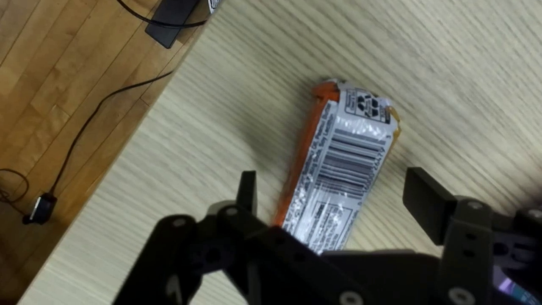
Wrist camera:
Along the camera's viewing axis, the barcode seen at 356,151 is 14cm out.
